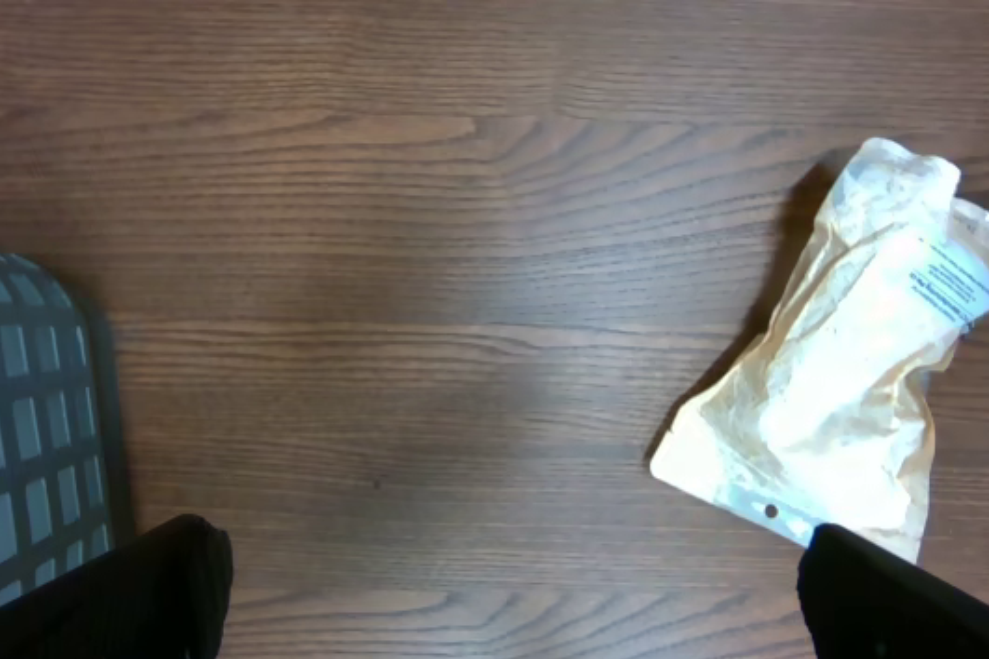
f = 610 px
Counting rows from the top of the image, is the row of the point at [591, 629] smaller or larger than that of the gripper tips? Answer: The row number is larger for the point at [591, 629].
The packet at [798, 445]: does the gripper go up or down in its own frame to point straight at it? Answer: In the tool frame, the vertical direction toward the packet at [798, 445] is down.
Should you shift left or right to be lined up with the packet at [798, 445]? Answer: Horizontally, the packet at [798, 445] is offset from the gripper to the right.
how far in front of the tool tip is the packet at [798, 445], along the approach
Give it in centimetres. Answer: Moving straight along its axis, the tool tip reaches the level of the packet at [798, 445] after 20 cm.
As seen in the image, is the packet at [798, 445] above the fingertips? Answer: Yes.
